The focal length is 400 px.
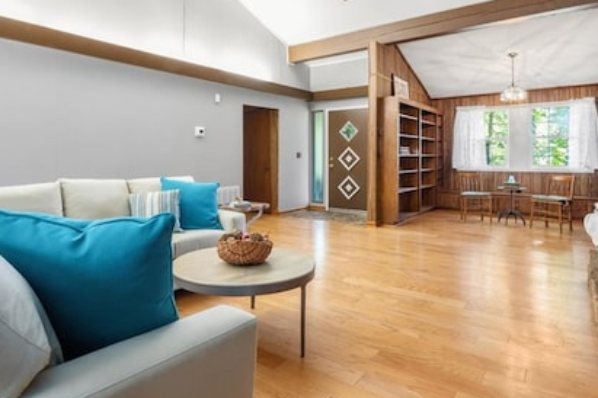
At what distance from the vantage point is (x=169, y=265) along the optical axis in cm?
106

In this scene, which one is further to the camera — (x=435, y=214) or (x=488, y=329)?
(x=435, y=214)

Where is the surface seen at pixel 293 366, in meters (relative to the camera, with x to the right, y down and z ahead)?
(-0.04, 0.81, 2.08)

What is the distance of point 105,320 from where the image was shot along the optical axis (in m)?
0.97

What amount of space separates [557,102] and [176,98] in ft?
19.9

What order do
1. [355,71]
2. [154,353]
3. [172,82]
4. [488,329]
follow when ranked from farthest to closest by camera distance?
1. [355,71]
2. [172,82]
3. [488,329]
4. [154,353]

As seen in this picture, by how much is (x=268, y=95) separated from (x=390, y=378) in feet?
17.0

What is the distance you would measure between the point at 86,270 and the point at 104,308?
10 cm

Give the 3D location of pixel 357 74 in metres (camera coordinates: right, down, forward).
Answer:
(1.02, -2.23, 6.97)

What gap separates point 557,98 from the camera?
6722mm

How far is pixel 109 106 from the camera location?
13.5ft

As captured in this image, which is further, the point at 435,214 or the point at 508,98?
the point at 435,214

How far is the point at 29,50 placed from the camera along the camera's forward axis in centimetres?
344

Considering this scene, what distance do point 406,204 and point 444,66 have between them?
8.03 ft

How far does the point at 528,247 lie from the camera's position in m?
4.66

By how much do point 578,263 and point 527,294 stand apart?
1.26 m

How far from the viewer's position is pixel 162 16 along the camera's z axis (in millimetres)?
4493

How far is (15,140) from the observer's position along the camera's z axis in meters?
3.42

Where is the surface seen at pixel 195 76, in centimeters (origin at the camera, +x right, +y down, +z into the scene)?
(-132, -157, 487)

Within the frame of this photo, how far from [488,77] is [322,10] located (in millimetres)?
3135

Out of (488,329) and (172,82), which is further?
(172,82)

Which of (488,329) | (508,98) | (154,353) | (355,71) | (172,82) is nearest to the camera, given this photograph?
(154,353)

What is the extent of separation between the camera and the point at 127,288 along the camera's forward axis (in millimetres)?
975
